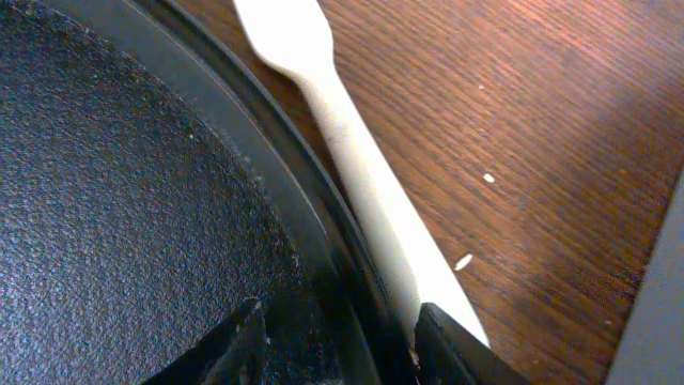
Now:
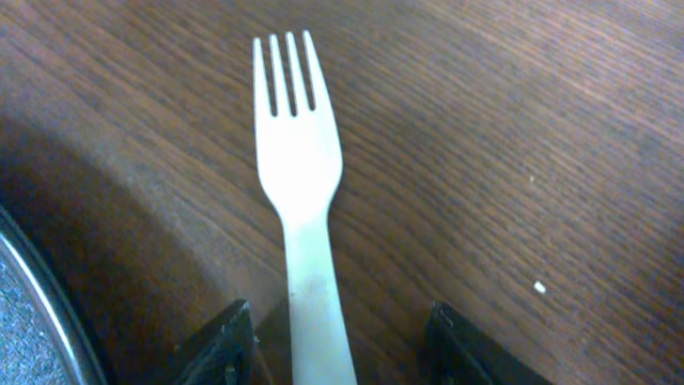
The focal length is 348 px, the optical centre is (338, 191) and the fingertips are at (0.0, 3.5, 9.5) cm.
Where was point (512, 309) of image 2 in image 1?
[467, 197]
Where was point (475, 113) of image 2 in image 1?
[431, 28]
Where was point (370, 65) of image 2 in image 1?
out of view
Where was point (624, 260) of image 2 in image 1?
[551, 152]
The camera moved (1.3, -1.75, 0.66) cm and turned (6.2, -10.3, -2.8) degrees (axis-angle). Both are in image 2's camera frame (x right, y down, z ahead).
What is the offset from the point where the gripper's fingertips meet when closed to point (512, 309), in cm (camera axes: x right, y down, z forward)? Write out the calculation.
Same point in image 1: (467, 197)
Lens distortion: small
Without the rotation = (467, 197) rotated by (-6.2, 10.3, 2.8) degrees = (544, 246)
Shift in y = 246 − 309 = -63 px
Pixels from centre = 246 − 191 = 55 px
Depth = (focal length × move down − pixels from centre × move ahead) ÷ shift = (348 × (-1.75) − 55 × 0.66) ÷ (-63) = (-609 − 36.3) ÷ (-63) = -645.3 ÷ (-63) = 10.2 cm
Right of the camera = (x − centre x) × depth ÷ focal length = (512 − 338) × 10.2 ÷ 348 = 5.1 cm
Down from the camera = (y − centre y) × depth ÷ focal length = (309 − 191) × 10.2 ÷ 348 = 3.5 cm
Offset = (right, down, depth) − fingertips = (5.1, 3.5, 10.2) − (0.0, 3.5, 9.5) = (5.1, 0.0, 0.7) cm
Is that point where the fingertips would close? no
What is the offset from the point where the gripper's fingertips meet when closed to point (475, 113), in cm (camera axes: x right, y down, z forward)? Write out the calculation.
Same point in image 1: (431, 28)
Lens distortion: small
Without the rotation = (431, 28) rotated by (-6.2, 10.3, 2.8) degrees = (504, 69)
Shift in y = 69 − 113 = -44 px
Pixels from centre = 69 − 191 = -122 px
Depth = (focal length × move down − pixels from centre × move ahead) ÷ shift = (348 × (-1.75) − (-122) × 0.66) ÷ (-44) = (-609 − (-80.52)) ÷ (-44) = -528.48 ÷ (-44) = 12.0 cm
Right of the camera = (x − centre x) × depth ÷ focal length = (475 − 338) × 12.0 ÷ 348 = 4.7 cm
Down from the camera = (y − centre y) × depth ÷ focal length = (113 − 191) × 12.0 ÷ 348 = -2.7 cm
Offset = (right, down, depth) − fingertips = (4.7, -2.7, 12.0) − (0.0, 3.5, 9.5) = (4.7, -6.2, 2.5) cm
Is that point where the fingertips would close? no
